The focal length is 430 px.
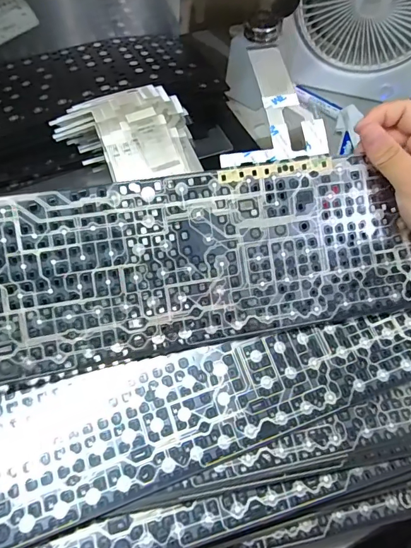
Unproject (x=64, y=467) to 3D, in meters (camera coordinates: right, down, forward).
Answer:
(-0.087, 0.119, 0.281)

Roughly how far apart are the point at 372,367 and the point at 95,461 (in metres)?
0.198

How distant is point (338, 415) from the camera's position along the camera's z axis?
306 millimetres

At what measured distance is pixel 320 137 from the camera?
308 mm

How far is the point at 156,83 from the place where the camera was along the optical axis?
1.385 feet

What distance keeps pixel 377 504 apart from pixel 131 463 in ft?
0.541

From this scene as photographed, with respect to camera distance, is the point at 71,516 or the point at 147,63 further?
the point at 147,63

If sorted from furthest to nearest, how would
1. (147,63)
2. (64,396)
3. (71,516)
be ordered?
1. (147,63)
2. (64,396)
3. (71,516)

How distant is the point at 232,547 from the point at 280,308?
0.153 meters

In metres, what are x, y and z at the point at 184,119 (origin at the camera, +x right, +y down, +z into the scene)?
(-0.022, -0.159, 0.432)

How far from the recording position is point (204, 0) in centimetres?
62.9

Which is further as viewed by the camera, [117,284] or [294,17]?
[294,17]

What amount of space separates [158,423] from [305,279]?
0.143 meters

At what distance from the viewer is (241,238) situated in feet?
1.021

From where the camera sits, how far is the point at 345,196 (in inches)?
12.53

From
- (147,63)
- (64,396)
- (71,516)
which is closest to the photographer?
(71,516)

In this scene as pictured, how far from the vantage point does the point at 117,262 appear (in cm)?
30.0

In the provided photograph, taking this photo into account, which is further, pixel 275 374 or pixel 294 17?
pixel 294 17

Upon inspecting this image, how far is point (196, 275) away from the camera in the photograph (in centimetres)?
30.9

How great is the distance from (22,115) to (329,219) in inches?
12.11

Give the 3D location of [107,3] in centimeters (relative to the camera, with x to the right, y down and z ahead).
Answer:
(-11.3, -31.3, 47.5)

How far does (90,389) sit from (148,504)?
80mm

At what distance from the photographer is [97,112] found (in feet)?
1.305
